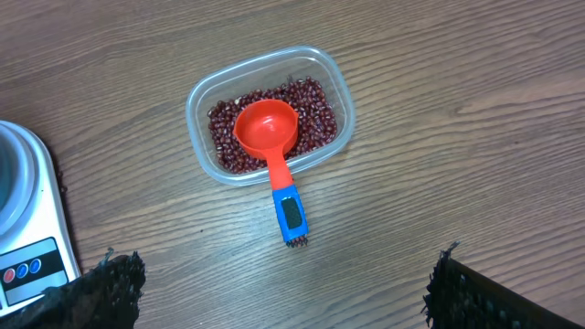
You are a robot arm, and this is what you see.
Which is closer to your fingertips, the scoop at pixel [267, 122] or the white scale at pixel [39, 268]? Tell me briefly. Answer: The scoop.
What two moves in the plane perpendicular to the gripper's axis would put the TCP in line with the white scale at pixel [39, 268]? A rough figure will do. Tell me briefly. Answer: Go 27 cm left and 17 cm down.
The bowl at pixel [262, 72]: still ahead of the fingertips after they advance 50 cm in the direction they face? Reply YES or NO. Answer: NO
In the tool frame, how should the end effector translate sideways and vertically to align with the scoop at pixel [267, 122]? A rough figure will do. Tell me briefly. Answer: You'd move 3 cm left and 2 cm down.
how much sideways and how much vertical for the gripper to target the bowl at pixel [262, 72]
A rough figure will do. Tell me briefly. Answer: Move 3 cm left and 3 cm up.
